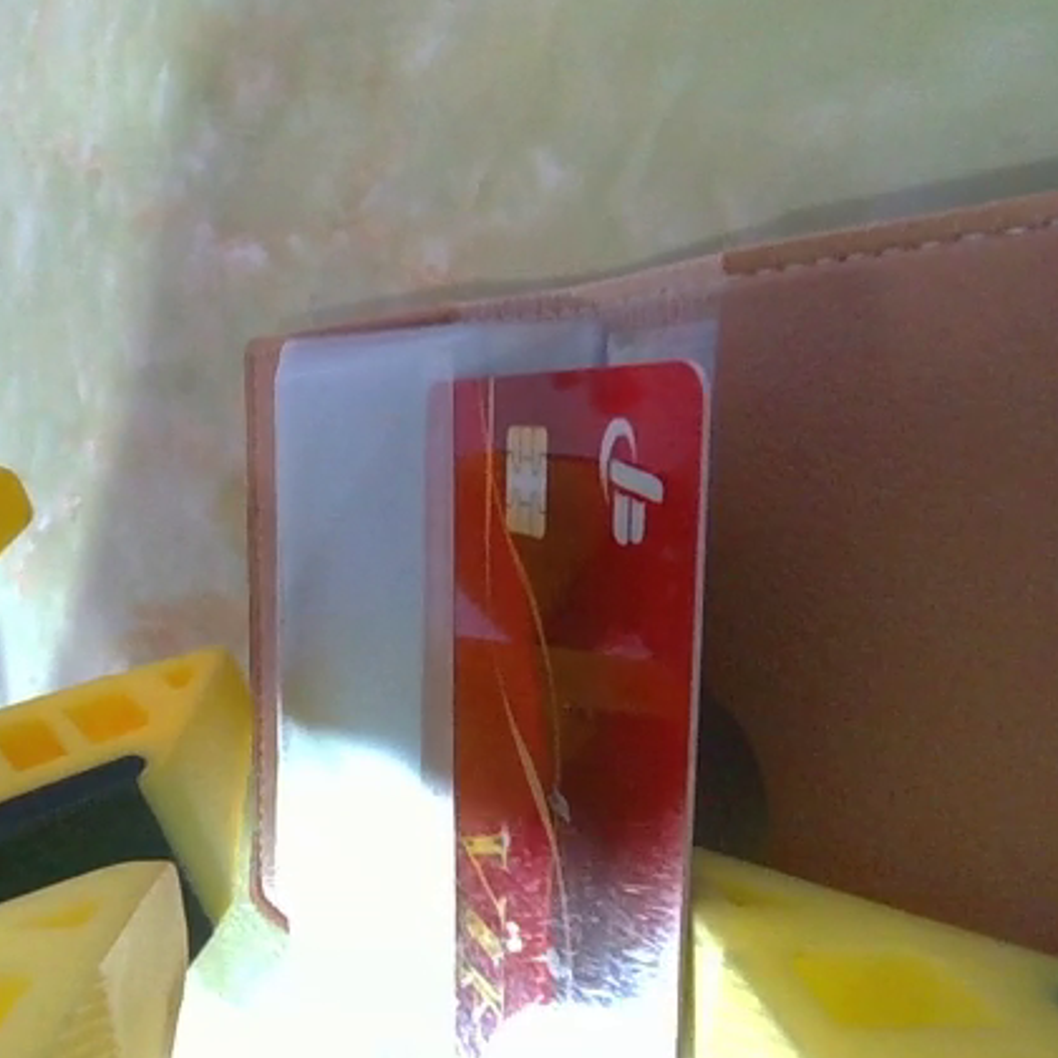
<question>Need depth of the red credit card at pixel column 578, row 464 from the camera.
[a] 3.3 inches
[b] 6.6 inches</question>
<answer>a</answer>
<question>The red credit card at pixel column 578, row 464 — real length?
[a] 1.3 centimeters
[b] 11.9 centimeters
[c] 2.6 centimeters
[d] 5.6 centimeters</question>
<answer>d</answer>
